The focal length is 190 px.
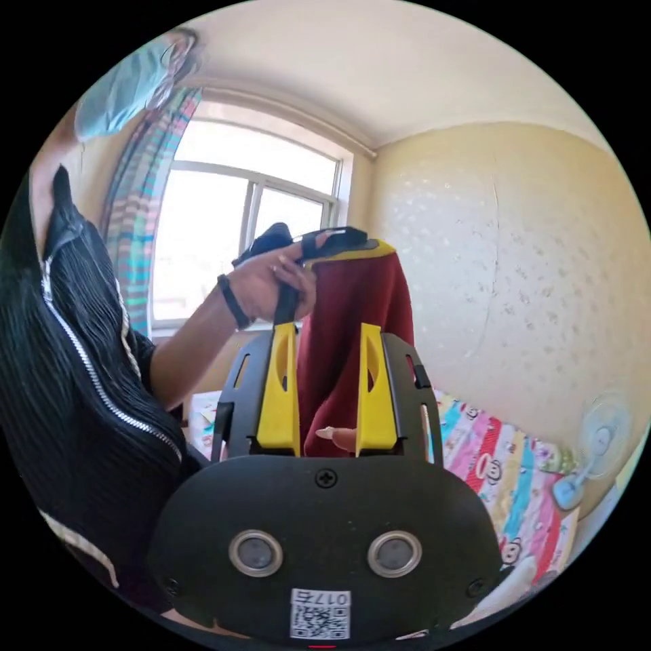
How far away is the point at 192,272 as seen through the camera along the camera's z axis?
1298 mm

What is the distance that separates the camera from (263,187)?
137.1cm

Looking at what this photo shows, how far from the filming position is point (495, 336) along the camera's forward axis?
0.957 metres

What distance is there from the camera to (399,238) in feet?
5.163

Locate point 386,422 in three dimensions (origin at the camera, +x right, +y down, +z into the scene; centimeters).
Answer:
(2.3, 3.4, 6.5)

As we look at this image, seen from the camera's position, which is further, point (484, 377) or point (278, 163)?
point (278, 163)

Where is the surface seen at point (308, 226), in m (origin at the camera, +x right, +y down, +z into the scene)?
(-0.169, -1.096, 1.795)

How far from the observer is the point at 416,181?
1.321m

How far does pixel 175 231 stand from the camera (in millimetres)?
1115

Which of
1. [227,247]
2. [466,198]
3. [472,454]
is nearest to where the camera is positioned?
[472,454]

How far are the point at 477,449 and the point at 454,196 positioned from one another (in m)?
1.767

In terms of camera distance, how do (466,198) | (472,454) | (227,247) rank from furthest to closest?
(227,247), (466,198), (472,454)

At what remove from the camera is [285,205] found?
62.88 inches

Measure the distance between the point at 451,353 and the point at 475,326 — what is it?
27.5 centimetres

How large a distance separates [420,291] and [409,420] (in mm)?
1618

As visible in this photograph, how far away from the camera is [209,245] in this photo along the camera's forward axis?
132.0 centimetres

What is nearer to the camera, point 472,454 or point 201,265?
point 472,454

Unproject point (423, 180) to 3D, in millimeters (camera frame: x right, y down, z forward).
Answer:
(903, -1385, 1261)

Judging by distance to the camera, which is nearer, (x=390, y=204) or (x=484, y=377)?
(x=484, y=377)

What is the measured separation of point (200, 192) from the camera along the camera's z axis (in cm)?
111.4

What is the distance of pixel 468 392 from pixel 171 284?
2455 mm

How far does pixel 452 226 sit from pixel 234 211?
180.9 cm

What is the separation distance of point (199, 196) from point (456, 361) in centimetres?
242.6
